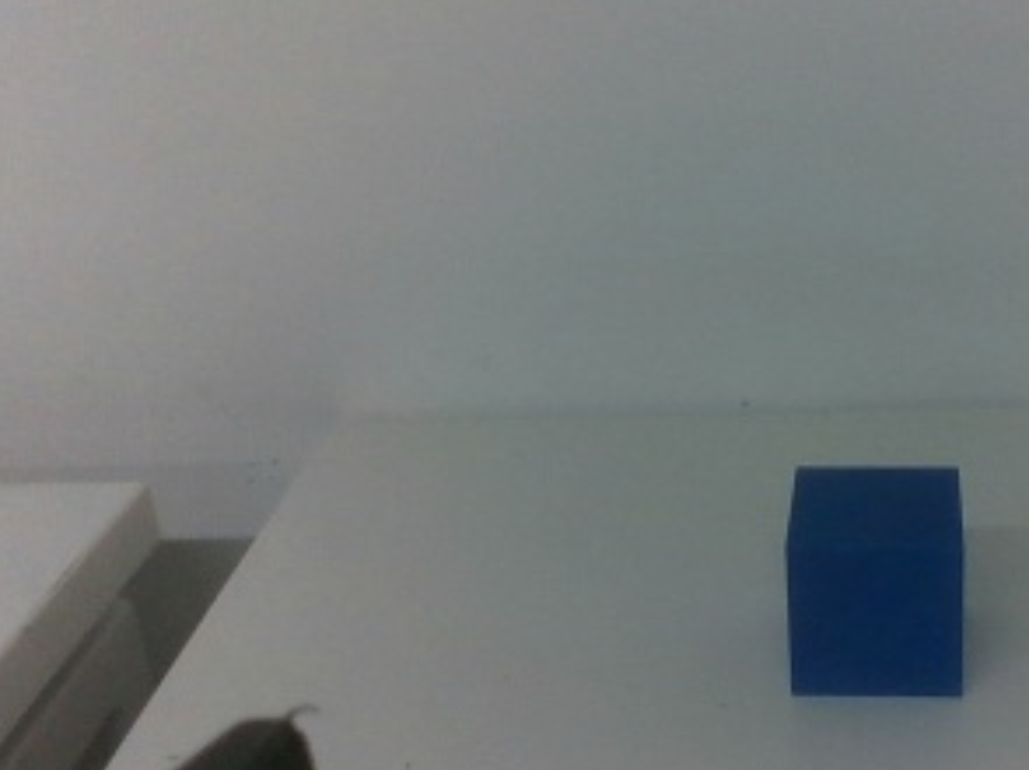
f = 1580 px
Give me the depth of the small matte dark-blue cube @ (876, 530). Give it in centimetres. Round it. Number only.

44

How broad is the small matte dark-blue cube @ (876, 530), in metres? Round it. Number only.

0.05

